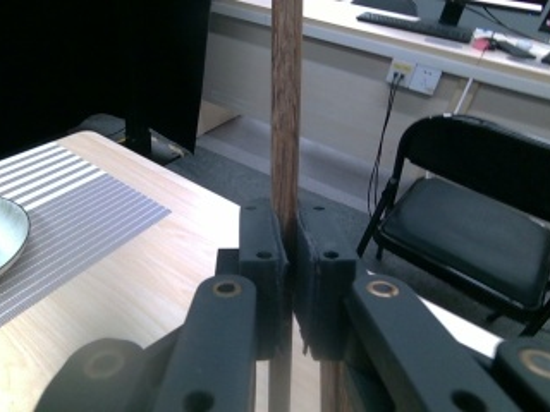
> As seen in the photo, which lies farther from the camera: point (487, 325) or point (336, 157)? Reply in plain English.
Point (336, 157) is deeper.
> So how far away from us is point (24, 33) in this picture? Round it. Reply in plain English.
Estimated at 4 ft.
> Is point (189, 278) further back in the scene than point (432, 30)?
nope
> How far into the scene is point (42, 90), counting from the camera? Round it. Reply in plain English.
It's 5 ft away.
